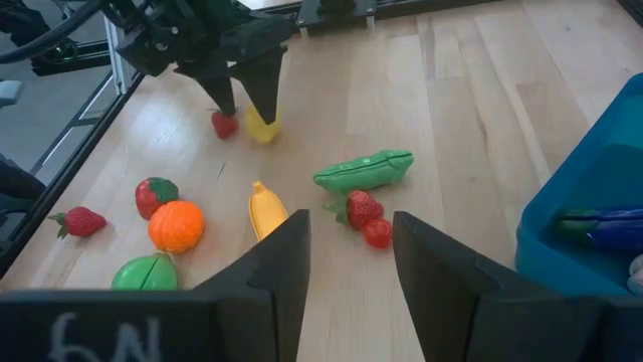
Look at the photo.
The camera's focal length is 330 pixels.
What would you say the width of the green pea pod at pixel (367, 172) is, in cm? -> 3.1 cm
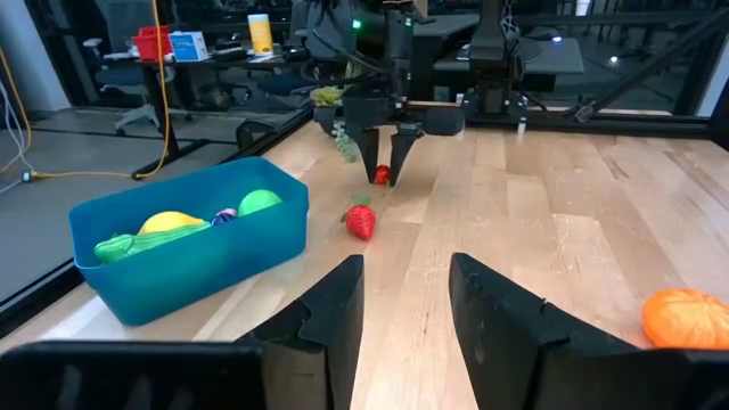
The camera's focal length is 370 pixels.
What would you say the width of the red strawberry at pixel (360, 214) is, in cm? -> 2.9 cm
